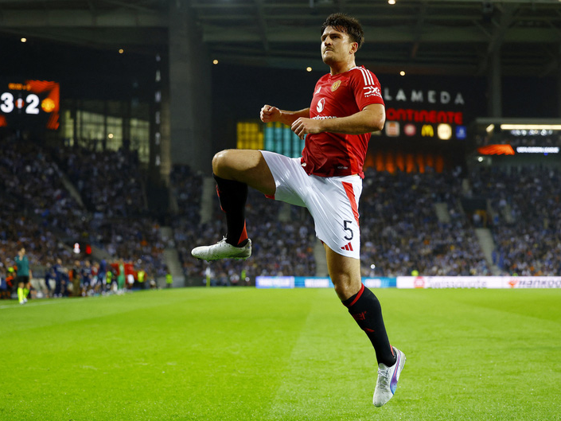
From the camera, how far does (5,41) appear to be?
4793 centimetres

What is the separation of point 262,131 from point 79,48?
1630 centimetres

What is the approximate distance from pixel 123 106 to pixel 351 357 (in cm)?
4813

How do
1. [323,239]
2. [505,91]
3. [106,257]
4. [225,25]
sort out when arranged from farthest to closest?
[505,91]
[225,25]
[106,257]
[323,239]

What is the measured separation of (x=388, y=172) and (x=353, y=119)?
4669cm

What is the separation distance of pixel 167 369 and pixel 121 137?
47.8 m

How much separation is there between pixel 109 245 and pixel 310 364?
31932 mm

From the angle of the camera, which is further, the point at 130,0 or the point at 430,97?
the point at 430,97

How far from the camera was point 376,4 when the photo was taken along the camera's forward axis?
134ft

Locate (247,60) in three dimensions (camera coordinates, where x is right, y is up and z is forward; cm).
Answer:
(-286, 1281, 5224)

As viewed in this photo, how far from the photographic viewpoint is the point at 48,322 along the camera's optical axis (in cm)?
1405

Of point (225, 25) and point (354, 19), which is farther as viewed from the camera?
point (225, 25)

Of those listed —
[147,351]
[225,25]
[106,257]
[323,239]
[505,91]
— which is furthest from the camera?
[505,91]

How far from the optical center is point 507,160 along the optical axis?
5157 cm

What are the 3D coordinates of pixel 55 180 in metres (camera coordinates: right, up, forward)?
(-15.12, 2.03, 40.94)

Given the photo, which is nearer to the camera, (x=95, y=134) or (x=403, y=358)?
(x=403, y=358)

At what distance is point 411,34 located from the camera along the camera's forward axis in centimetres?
4661

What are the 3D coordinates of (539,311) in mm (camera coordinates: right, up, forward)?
(7213, -2810, 16983)

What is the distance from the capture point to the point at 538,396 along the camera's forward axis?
6146 millimetres

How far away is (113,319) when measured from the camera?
15.1 metres

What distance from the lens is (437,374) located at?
24.6ft

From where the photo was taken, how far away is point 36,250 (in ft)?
107

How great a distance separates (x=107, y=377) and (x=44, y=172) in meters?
36.4
